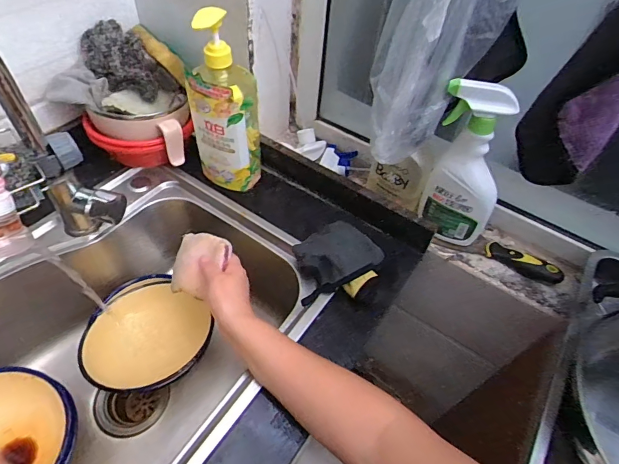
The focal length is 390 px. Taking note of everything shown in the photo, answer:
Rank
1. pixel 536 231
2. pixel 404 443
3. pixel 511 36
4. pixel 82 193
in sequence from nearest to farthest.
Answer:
pixel 404 443 < pixel 511 36 < pixel 82 193 < pixel 536 231

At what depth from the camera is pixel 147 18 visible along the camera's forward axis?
647 millimetres

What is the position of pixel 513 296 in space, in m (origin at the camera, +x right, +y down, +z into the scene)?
(0.301, 0.096, 0.581)

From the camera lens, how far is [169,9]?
0.611 metres

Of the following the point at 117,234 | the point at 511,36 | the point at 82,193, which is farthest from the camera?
the point at 117,234

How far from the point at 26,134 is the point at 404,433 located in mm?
511

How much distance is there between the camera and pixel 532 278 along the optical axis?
1.915 feet

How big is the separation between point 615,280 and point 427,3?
0.447m

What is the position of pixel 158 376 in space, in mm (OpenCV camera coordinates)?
(-239, 228, 620)

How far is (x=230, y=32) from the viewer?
0.569 m

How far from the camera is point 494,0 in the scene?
0.416 metres

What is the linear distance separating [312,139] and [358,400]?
45.6cm

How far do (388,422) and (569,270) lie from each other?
407mm

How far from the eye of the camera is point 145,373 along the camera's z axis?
0.614 metres

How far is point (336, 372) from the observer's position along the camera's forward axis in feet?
1.367

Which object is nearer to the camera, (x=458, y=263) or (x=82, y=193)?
(x=82, y=193)

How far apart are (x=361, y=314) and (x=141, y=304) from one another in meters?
0.359

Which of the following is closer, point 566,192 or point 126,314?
point 126,314

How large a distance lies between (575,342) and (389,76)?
41.1 centimetres

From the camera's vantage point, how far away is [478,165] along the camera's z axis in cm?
52.6

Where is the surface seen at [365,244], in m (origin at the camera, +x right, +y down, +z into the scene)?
(0.082, 0.018, 0.573)

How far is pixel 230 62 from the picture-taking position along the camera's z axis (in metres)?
0.519

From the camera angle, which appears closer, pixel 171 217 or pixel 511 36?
pixel 511 36
